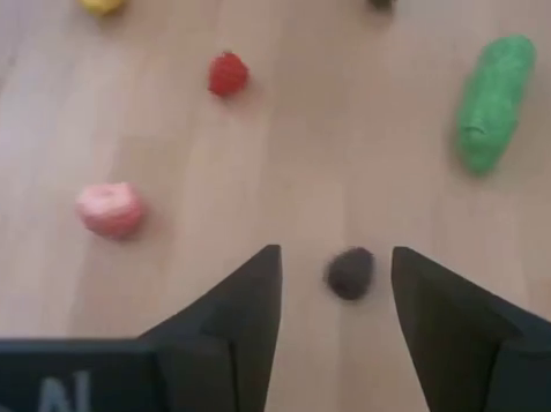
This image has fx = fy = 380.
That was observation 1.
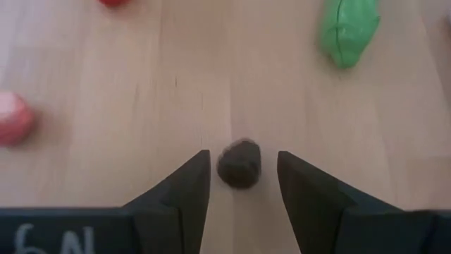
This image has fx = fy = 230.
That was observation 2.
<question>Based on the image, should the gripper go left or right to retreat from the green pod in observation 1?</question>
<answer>left</answer>
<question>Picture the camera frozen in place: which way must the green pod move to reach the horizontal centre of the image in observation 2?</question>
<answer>left</answer>
